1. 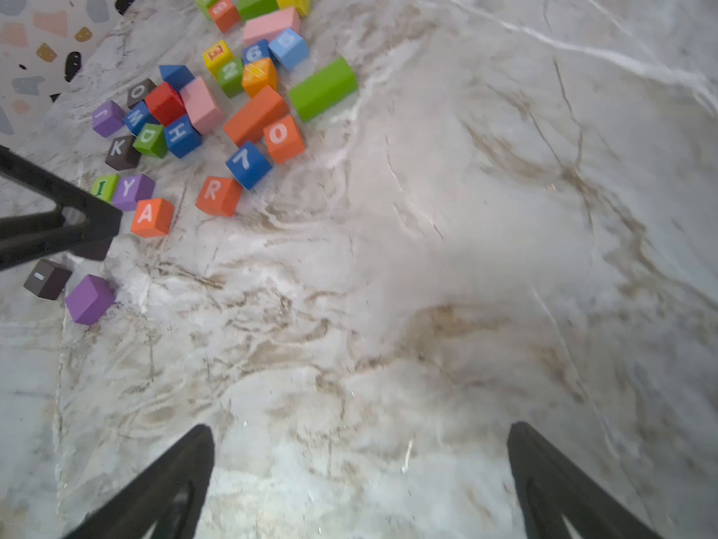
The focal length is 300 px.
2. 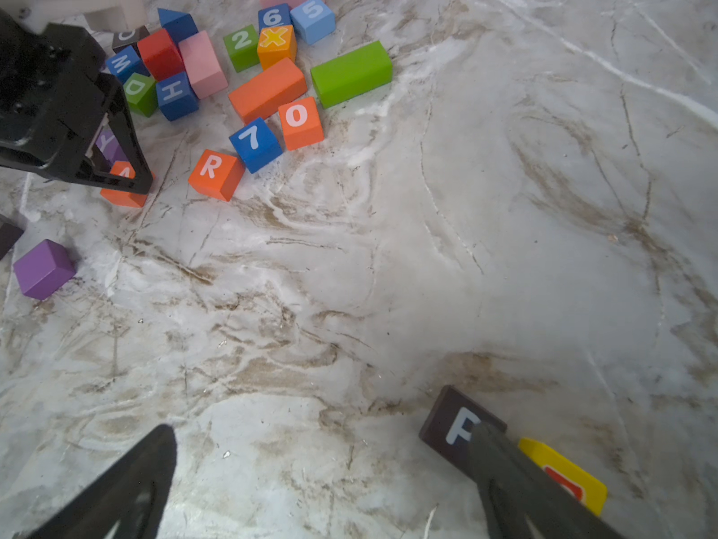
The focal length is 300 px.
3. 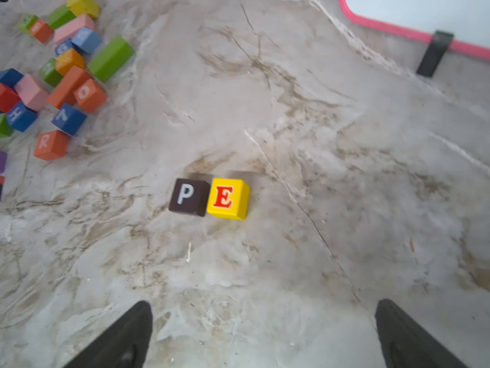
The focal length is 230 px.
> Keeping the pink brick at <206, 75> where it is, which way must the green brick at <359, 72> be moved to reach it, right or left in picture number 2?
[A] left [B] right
A
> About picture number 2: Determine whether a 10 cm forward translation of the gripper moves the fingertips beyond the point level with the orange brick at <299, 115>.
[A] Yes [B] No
B
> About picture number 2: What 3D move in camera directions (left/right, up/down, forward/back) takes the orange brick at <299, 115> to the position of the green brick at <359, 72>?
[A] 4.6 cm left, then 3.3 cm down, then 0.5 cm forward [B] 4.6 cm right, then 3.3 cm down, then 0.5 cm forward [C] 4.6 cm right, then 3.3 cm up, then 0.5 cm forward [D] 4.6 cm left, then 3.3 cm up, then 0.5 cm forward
C
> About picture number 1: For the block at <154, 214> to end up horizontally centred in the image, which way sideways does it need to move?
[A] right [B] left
A
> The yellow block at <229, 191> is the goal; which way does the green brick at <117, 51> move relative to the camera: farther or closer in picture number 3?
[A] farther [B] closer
B
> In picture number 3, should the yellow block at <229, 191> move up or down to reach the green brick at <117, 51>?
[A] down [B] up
B
